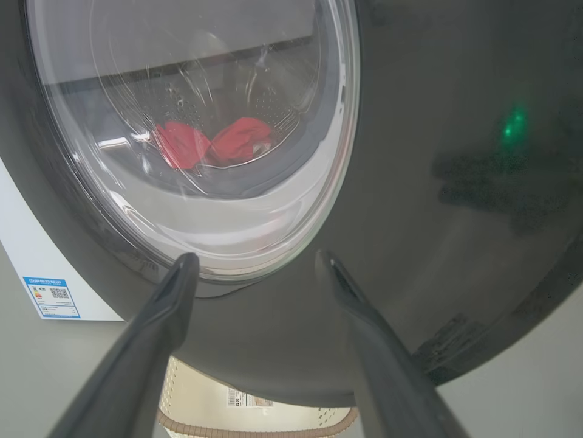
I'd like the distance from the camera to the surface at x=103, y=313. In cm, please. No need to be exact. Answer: 48 centimetres
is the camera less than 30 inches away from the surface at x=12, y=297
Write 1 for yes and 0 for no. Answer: 1
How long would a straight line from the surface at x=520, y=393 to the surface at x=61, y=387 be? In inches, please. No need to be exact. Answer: 35 inches
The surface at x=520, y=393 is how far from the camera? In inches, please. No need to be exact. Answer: 26 inches
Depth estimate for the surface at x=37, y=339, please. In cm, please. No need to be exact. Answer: 44 centimetres
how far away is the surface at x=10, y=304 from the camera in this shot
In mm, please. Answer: 465 millimetres
